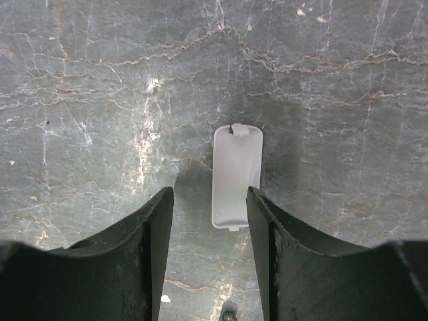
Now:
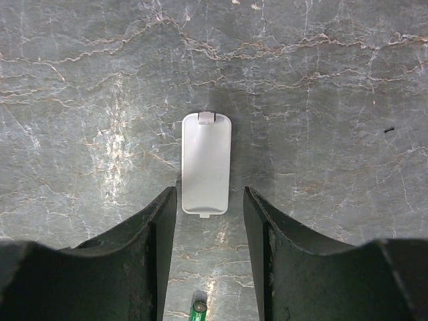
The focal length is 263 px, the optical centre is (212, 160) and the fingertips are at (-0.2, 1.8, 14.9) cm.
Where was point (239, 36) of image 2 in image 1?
[301, 49]
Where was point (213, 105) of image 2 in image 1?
[266, 117]
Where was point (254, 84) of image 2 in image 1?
[311, 99]
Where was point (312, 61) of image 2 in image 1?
[377, 78]
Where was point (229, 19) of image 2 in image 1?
[292, 30]
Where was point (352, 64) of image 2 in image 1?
[422, 84]
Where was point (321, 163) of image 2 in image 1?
[374, 186]
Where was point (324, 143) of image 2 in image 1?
[380, 165]
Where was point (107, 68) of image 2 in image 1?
[163, 73]
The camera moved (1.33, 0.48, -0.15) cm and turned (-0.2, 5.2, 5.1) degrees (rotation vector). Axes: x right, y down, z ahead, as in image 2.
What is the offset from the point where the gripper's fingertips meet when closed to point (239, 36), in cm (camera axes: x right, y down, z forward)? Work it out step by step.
Match in image 1: (301, 49)
Lens distortion: small
Without the rotation = (301, 49) rotated by (0.2, -5.2, -5.1) degrees = (265, 44)
Disparity in x = 265 − 239 = 26 px
Pixels from centre = 265 − 212 = 53 px
Depth = (focal length × move right − pixels from centre × move ahead) ÷ disparity = (263 × 1.33 − 53 × (-0.15)) ÷ 26 = (349.79 − (-7.95)) ÷ 26 = 357.74 ÷ 26 = 13.8 cm
Right of the camera = (x − centre x) × depth ÷ focal length = (239 − 212) × 13.8 ÷ 263 = 1.4 cm
Down from the camera = (y − centre y) × depth ÷ focal length = (36 − 160) × 13.8 ÷ 263 = -6.5 cm
From the fingertips = (right, down, depth) − fingertips = (1.4, -6.5, 13.8) − (-0.2, 1.8, 14.9) = (1.6, -8.3, -1.1) cm
Between the fingers? no
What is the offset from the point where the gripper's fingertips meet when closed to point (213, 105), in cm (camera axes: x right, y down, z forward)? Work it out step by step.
Match in image 1: (266, 117)
Lens distortion: small
Without the rotation = (266, 117) rotated by (0.2, -5.2, -5.1) degrees = (238, 113)
Disparity in x = 238 − 213 = 25 px
Pixels from centre = 238 − 212 = 26 px
Depth = (focal length × move right − pixels from centre × move ahead) ÷ disparity = (263 × 1.33 − 26 × (-0.15)) ÷ 25 = (349.79 − (-3.9)) ÷ 25 = 353.69 ÷ 25 = 14.1 cm
Right of the camera = (x − centre x) × depth ÷ focal length = (213 − 212) × 14.1 ÷ 263 = 0.1 cm
Down from the camera = (y − centre y) × depth ÷ focal length = (105 − 160) × 14.1 ÷ 263 = -2.9 cm
From the fingertips = (right, down, depth) − fingertips = (0.1, -2.9, 14.1) − (-0.2, 1.8, 14.9) = (0.3, -4.7, -0.8) cm
Between the fingers? no
